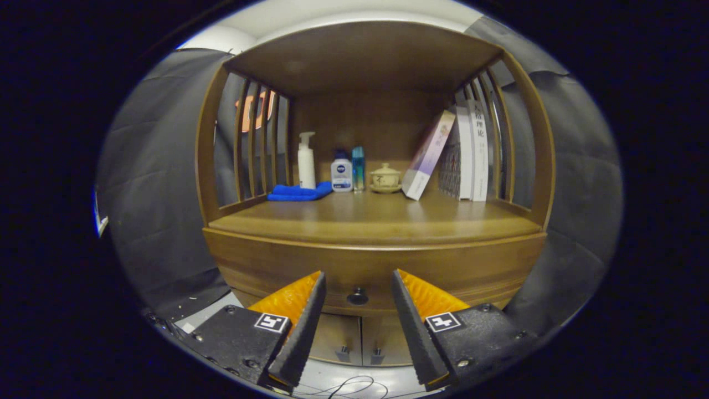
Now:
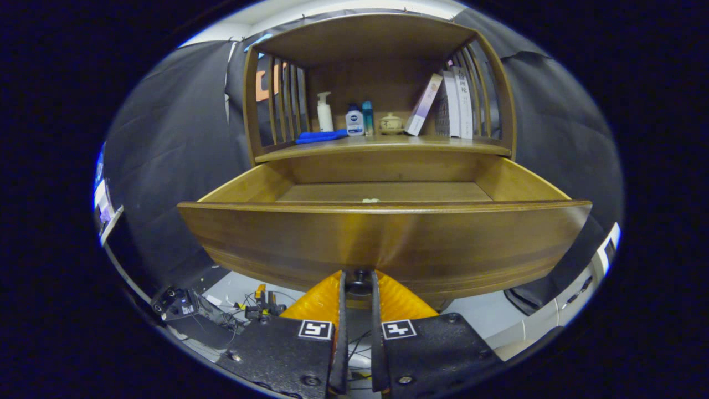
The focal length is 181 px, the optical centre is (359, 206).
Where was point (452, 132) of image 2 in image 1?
[462, 193]
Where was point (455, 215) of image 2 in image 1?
moved
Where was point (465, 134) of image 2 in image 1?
[478, 196]
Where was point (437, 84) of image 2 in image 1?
[449, 126]
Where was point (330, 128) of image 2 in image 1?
[311, 182]
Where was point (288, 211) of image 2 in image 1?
moved
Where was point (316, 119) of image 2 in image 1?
[296, 166]
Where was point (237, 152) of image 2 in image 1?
[220, 188]
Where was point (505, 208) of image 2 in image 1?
moved
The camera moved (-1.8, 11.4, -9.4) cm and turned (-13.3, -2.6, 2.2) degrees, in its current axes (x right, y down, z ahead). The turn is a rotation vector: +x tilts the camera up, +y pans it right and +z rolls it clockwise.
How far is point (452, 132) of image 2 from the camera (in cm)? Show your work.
Match in image 1: (462, 193)
Lens distortion: too large to triangulate
Depth by eye ≈ 41.3 cm
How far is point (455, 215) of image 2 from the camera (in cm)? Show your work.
Match in image 1: it moved, so can't triangulate
Depth by eye ≈ 10.5 cm
